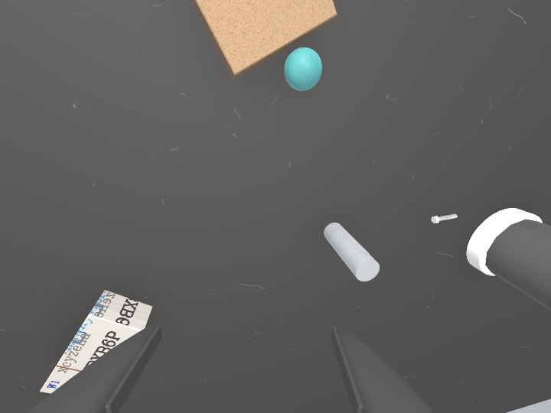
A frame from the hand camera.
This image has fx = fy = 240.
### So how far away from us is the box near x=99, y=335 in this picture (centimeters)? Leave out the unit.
20.9

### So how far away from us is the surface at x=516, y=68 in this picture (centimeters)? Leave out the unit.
22.3

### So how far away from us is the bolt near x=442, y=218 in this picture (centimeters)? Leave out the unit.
27.0

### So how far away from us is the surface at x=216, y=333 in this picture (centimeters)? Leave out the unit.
27.7

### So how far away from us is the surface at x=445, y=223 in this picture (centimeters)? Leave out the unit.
28.1

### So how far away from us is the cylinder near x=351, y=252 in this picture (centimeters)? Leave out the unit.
20.2

